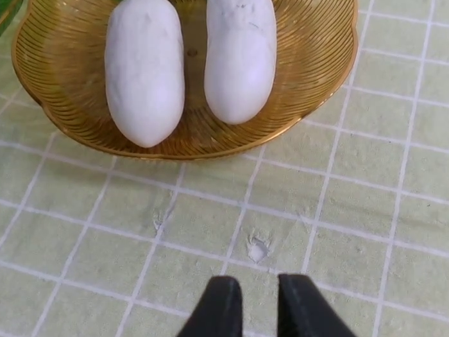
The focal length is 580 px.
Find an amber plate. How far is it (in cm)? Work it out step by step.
Location: (62, 31)
Edge pixels: (13, 43), (356, 43)
Size in the image = 356 − 13 = 343 px
Physical size ≈ 24.4 cm
Distance = focal length × physical size / size in the image = 580 × 24.4 / 343 = 41.3 cm
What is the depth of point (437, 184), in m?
0.385
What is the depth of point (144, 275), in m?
0.359
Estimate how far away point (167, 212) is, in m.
0.382
